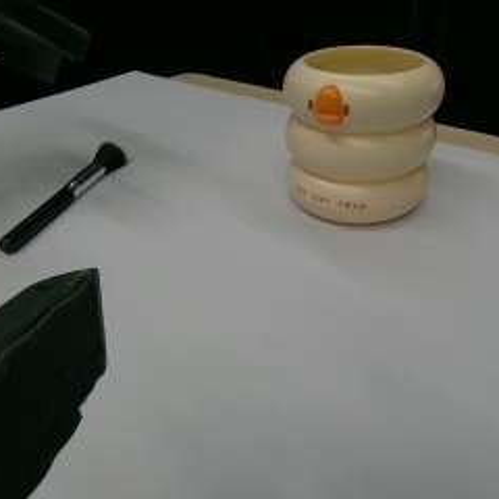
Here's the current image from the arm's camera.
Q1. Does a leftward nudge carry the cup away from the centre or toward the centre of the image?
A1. toward the centre

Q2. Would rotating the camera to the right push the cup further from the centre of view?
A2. no

